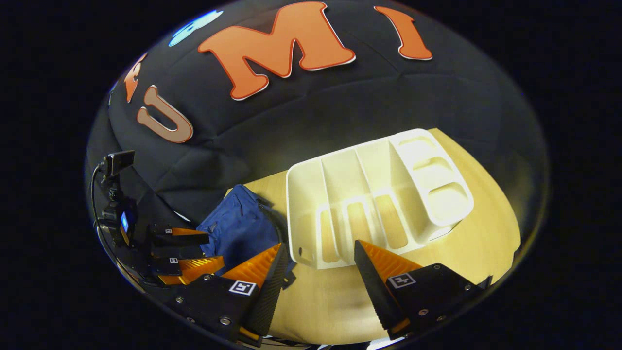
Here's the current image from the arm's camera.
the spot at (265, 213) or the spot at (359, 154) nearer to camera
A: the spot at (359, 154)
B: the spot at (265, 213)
A

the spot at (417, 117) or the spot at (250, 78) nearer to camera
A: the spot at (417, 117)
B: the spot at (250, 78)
B

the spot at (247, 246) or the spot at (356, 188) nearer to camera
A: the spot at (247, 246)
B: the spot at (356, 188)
A

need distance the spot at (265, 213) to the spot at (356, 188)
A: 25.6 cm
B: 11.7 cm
A

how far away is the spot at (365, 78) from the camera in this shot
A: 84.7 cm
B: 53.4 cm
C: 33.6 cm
C

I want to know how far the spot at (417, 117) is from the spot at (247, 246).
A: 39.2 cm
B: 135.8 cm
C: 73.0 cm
C

